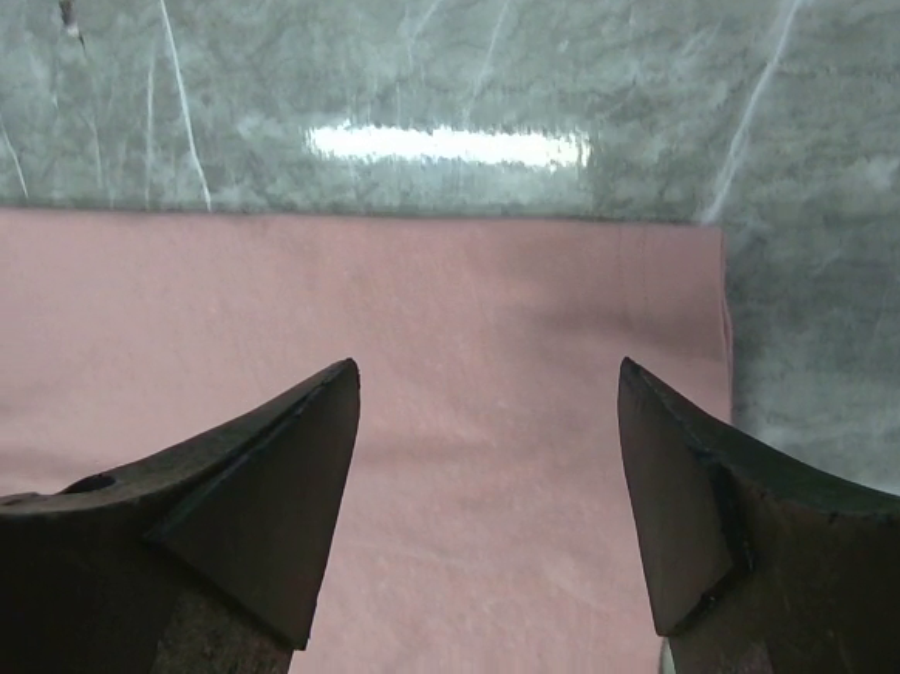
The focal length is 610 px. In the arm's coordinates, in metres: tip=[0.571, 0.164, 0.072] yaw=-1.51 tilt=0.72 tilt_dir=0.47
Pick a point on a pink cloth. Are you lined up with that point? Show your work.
Pink cloth: at (486, 554)
Going straight down, the gripper lands at: (543, 325)
Gap right in the picture ≈ -0.022 m
Gap up in the picture ≈ -0.091 m
Picture right, in the arm's axes = (cos(yaw), sin(yaw)) = (cos(-1.51), sin(-1.51)) = (0.061, -0.998)
Picture up, in the arm's axes = (-sin(yaw), cos(yaw)) = (0.998, 0.061)
Move = gap right × picture right + gap up × picture up = -0.022 × (0.061, -0.998) + (-0.091) × (0.998, 0.061) = (-0.092, 0.016) m
Target = tip + move = (0.571, 0.164) + (-0.092, 0.016) = (0.479, 0.180) m
Length of the move = √((-0.092)² + 0.016²) = 0.093 m
Lined up (within 0.02 m)? 0.093 ≥ 0.02, so no
